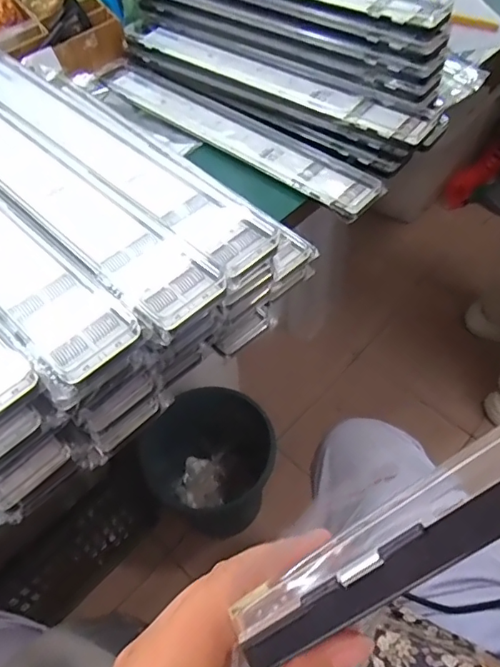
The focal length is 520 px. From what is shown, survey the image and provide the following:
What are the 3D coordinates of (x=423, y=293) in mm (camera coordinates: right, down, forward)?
(438, -100, 1313)

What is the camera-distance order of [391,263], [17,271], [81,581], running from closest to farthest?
[17,271] < [81,581] < [391,263]

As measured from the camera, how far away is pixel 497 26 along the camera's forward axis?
0.750 m

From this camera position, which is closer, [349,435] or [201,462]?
[349,435]

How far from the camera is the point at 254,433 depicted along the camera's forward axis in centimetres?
98.4

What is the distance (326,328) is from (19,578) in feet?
2.464

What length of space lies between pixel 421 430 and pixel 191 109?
0.801 meters

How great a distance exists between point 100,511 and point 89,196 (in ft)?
2.153

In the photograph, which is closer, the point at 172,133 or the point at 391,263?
the point at 172,133

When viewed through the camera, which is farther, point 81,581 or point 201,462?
point 201,462

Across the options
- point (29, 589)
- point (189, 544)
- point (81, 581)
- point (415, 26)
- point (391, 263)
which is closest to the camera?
point (415, 26)

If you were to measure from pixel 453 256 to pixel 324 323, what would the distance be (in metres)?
0.408

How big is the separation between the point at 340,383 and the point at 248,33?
724 mm

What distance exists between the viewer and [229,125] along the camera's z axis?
671 mm

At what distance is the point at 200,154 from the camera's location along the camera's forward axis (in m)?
0.655

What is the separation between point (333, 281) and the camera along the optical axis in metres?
1.186

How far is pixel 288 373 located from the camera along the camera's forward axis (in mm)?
1139

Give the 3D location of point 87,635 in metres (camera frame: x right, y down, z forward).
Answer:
(-0.152, 0.282, 0.486)

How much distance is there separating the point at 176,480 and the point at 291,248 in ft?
2.144

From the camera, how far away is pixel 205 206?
426 mm

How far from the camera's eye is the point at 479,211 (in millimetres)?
1437

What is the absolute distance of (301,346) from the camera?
1156mm

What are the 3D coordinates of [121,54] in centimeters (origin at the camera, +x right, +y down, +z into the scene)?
(-18.6, -40.3, 75.2)
